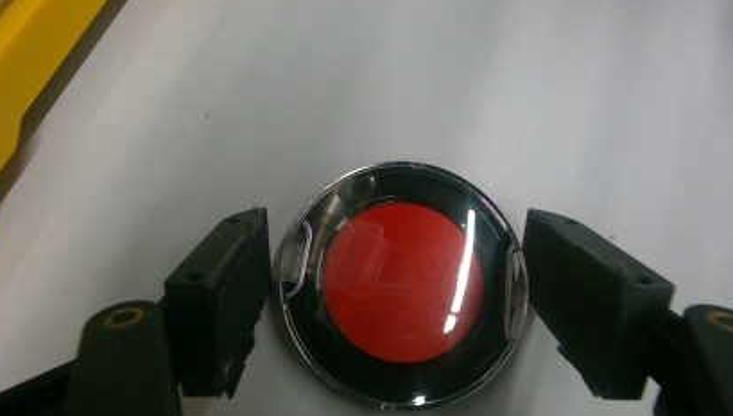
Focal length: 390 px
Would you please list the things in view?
Red and black case, gripper fingers, yellow object
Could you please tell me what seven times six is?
Forty-two
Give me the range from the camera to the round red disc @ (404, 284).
0.100 meters
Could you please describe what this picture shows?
A round black case with a clear lid and a red centre sits on a pale surface between two dark gripper fingers, with part of a yellow object in the top left corner.
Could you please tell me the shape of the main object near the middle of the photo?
Round
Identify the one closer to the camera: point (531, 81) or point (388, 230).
Point (388, 230)
